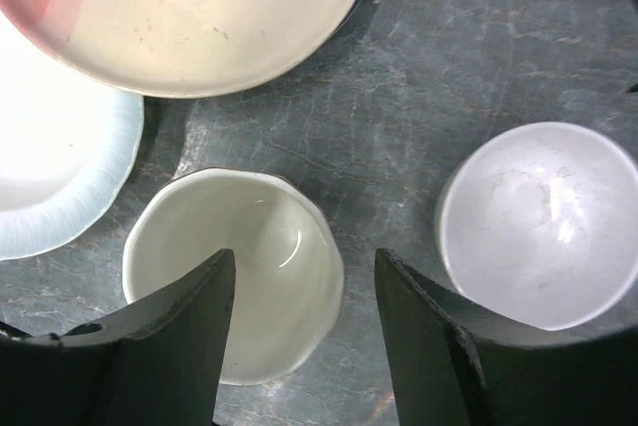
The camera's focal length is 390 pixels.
> What's the forward offset of the small white bowl seen at [545, 218] from the fingertips along the tool axis (cm)? Use a full sentence.
Along the tool axis, the small white bowl seen at [545, 218] sits beyond the tool tip by 7.0 cm.
> Is the target, the white plate seen at [38, 129], left or right of where the fingers are? Use a full sentence.
To reach the white plate seen at [38, 129], the hand has to go left.
> What's the horizontal offset of the small white bowl seen at [545, 218] from the tool tip in this view (cm)? Use a full sentence.
The lateral move that lines the hand up with the small white bowl seen at [545, 218] is 15.2 cm to the right.
> how far ahead along the gripper direction is the white plate seen at [38, 129]
(Unit: cm) Use a full sentence.
Along the gripper's pointing direction, the white plate seen at [38, 129] lies ahead of the fingertips by 11.0 cm.
